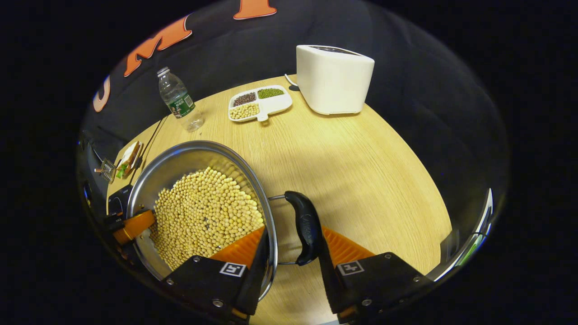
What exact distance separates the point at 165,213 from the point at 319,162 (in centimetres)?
27.7

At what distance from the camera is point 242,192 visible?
0.621 feet

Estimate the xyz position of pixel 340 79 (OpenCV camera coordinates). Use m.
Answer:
(0.099, -0.200, 0.202)

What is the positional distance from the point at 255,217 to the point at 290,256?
7.7cm

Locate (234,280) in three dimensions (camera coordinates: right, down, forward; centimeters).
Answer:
(-2.6, 5.9, 5.3)

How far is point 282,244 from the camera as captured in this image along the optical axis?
181mm

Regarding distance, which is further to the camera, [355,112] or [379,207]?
[355,112]

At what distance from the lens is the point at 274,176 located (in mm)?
235

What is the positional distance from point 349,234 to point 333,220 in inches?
1.29

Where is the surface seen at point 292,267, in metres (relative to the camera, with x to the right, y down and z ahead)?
(0.008, 0.137, 0.163)

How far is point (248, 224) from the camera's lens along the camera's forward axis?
0.166 metres

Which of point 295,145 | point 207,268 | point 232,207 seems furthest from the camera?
point 295,145

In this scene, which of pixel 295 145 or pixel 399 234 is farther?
pixel 295 145

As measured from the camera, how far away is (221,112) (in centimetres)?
36.3

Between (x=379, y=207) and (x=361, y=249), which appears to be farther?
(x=379, y=207)

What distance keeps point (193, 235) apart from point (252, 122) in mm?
284

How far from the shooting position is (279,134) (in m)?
0.283

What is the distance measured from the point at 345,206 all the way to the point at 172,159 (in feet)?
0.899

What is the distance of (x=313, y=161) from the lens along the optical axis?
0.241 metres

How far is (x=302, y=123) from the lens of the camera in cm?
29.2

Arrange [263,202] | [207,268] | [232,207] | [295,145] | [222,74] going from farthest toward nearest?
[222,74] → [295,145] → [232,207] → [263,202] → [207,268]

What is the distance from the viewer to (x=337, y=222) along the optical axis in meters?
0.187

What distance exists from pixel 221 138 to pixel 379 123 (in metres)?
0.359
